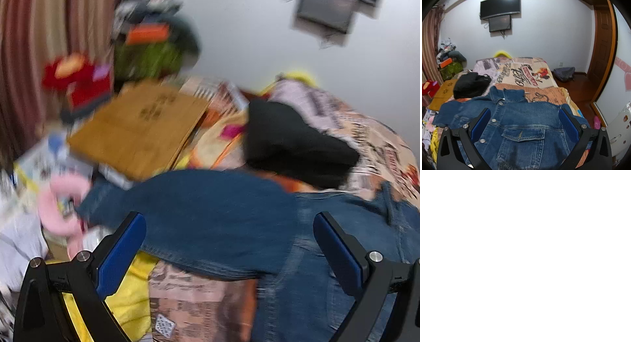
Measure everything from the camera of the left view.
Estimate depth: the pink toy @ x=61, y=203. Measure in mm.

About 424 millimeters

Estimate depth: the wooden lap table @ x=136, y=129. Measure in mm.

About 562 millimeters

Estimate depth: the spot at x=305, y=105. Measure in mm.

About 590 millimeters

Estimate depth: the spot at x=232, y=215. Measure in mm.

About 282 millimeters

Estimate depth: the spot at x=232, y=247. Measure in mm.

About 249 millimeters

